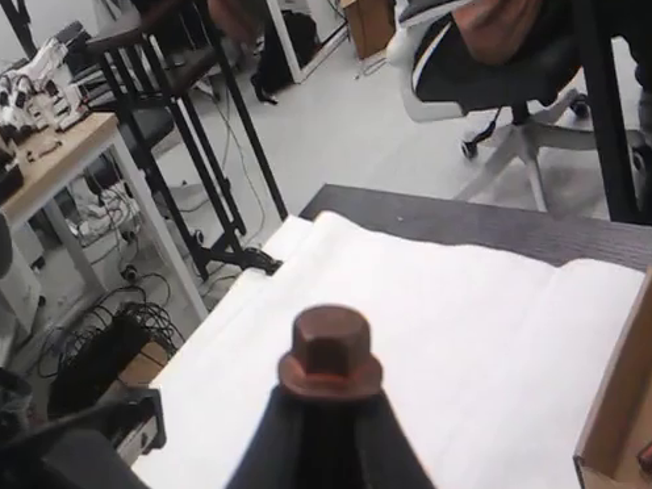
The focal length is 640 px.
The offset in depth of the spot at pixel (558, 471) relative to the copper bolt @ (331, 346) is 310 millimetres.
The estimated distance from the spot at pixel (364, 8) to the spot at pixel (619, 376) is 3139 millimetres.
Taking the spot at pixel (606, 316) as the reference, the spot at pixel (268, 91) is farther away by 3067 millimetres.
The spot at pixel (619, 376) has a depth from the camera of 412 millimetres.
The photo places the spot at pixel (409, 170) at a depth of 2298 millimetres.
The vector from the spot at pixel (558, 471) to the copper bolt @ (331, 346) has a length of 364 millimetres.
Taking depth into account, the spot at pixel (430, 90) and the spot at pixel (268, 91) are 2095 millimetres apart.
